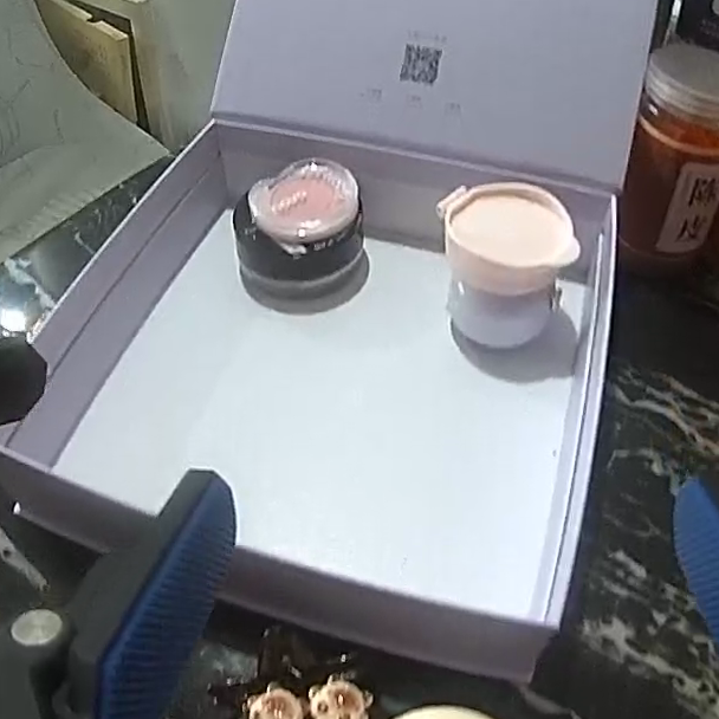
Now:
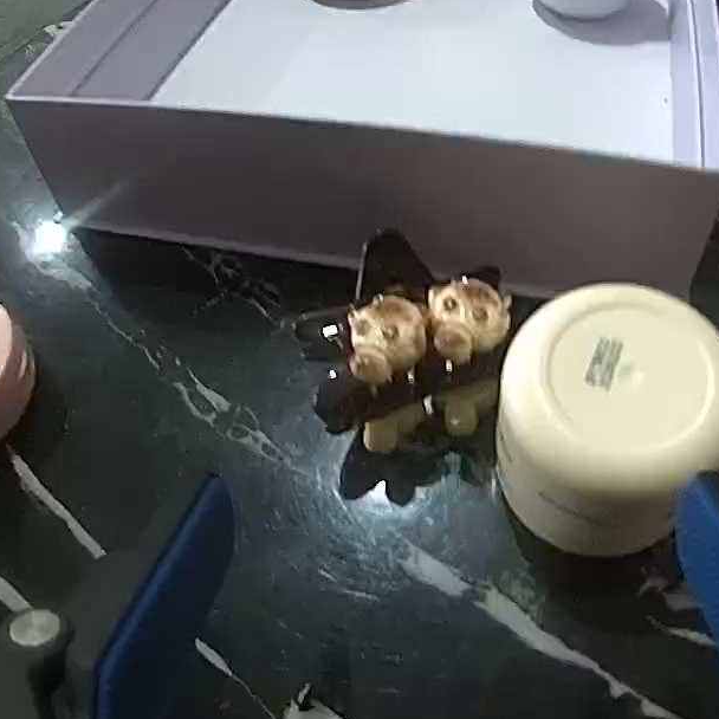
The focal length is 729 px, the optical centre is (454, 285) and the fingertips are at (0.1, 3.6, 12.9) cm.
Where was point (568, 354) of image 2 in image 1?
out of view
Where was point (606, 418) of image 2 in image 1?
out of view
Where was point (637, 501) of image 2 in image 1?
out of view
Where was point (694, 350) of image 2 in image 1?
out of view
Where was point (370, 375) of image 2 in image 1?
out of view
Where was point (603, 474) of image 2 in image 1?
out of view
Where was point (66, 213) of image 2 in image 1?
[24, 514]
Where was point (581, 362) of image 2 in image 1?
out of view
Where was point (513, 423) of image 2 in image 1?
out of view
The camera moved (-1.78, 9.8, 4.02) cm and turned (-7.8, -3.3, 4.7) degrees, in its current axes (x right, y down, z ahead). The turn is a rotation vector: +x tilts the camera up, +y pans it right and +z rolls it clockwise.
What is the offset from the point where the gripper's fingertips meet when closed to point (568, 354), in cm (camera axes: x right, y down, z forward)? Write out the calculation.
In image 1: out of view, so can't triangulate
Depth by eye ≈ 15.0 cm
Right of the camera = (x − centre x) × depth / focal length = (568 − 454) × 15.0 / 729 = 2.3 cm
Down from the camera = (y − centre y) × depth / focal length = (354 − 285) × 15.0 / 729 = 1.4 cm
Offset = (right, down, depth) − fingertips = (2.3, 1.4, 15.0) − (0.1, 3.6, 12.9) = (2.2, -2.2, 2.1) cm
Would closing now pinch that exact spot? no
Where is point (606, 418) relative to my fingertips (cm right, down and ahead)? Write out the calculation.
In image 1: out of view, so can't triangulate
Depth by eye ≈ 14.0 cm
Right of the camera = (x − centre x) × depth / focal length = (606 − 454) × 14.0 / 729 = 2.9 cm
Down from the camera = (y − centre y) × depth / focal length = (418 − 285) × 14.0 / 729 = 2.6 cm
Offset = (right, down, depth) − fingertips = (2.9, 2.6, 14.0) − (0.1, 3.6, 12.9) = (2.8, -1.0, 1.1) cm
Would closing now pinch that exact spot? maybe
